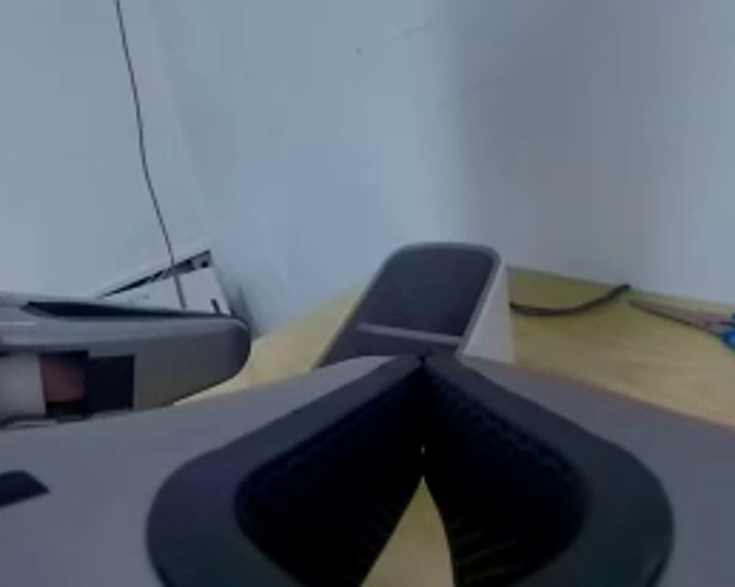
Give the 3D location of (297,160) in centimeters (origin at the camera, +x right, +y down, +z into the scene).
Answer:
(-11.6, -20.6, 66.8)

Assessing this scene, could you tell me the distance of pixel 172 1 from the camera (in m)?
0.78

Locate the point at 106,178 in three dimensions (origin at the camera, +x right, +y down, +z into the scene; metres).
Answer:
(-0.569, -0.213, 0.857)

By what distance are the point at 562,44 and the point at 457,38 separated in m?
0.10

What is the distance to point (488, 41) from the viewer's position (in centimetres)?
29.3

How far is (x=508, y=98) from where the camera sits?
0.31m

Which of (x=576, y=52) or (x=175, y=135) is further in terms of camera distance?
(x=175, y=135)

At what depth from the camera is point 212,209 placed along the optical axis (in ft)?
3.20

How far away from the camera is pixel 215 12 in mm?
676

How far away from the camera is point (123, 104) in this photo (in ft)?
2.70

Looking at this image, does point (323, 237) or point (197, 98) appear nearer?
point (323, 237)

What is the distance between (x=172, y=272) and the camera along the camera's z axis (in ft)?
3.20

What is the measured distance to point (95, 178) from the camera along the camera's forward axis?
844 millimetres

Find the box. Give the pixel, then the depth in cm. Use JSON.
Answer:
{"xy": [431, 297], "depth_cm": 31.5}

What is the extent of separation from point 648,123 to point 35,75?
1.05m

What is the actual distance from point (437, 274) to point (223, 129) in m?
0.74

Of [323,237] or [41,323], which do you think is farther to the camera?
[323,237]

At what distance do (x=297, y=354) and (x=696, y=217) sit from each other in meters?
0.34
